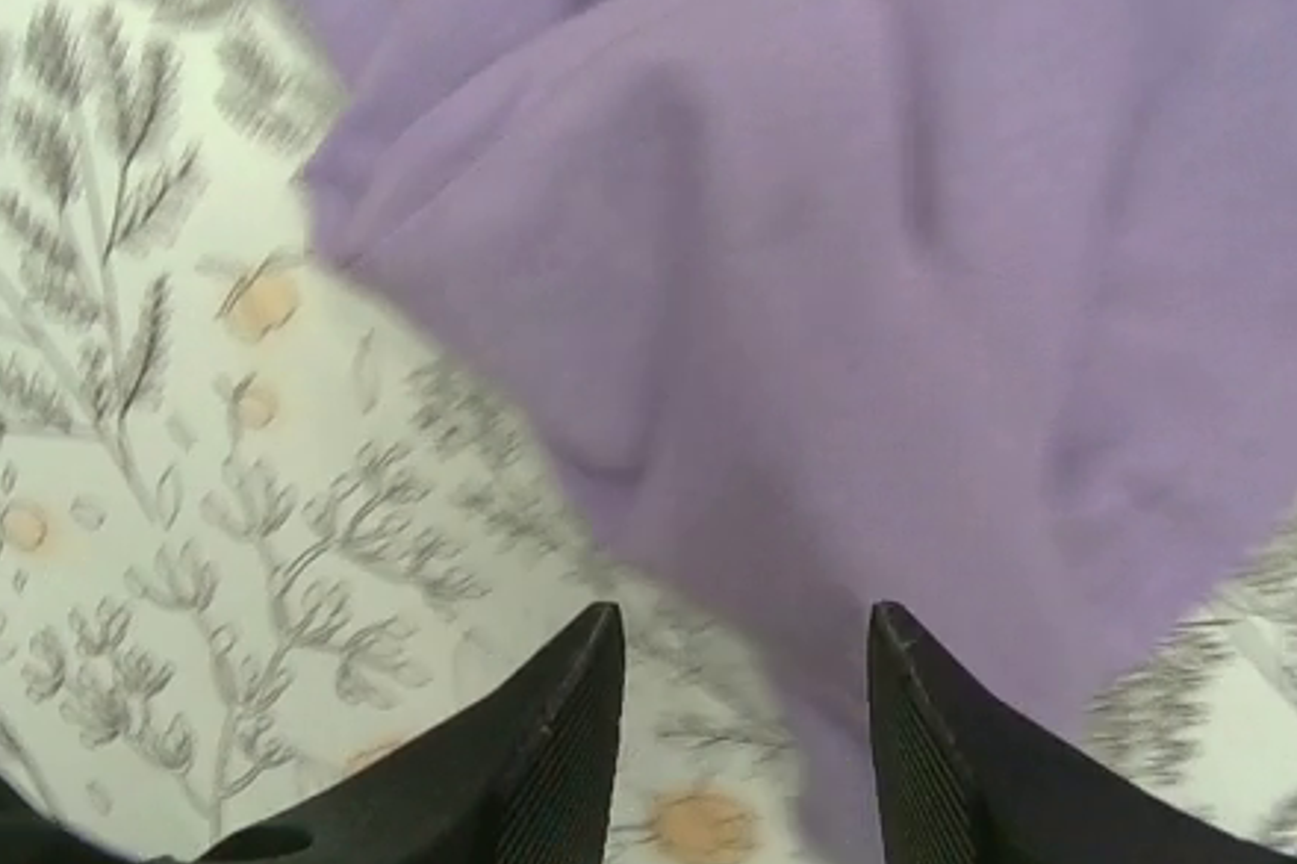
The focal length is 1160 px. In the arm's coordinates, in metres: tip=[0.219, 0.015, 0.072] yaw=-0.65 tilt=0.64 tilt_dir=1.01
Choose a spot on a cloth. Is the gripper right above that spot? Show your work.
Cloth: at (938, 172)
Spot straight below the gripper: (761, 539)
Error right in the picture ≈ 0.027 m
Error up in the picture ≈ 0.058 m
Picture right, in the arm's axes = (cos(yaw), sin(yaw)) = (cos(-0.65), sin(-0.65)) = (0.796, -0.605)
Picture up, in the arm's axes = (-sin(yaw), cos(yaw)) = (0.605, 0.796)
Move = error right × picture right + error up × picture up = 0.027 × (0.796, -0.605) + 0.058 × (0.605, 0.796) = (0.057, 0.030) m
New position = tip + move = (0.219, 0.015) + (0.057, 0.030) = (0.276, 0.045) m
Length of the move = √(0.057² + 0.030²) = 0.064 m
Lined up (within 0.02 m)? 0.064 ≥ 0.02, so no
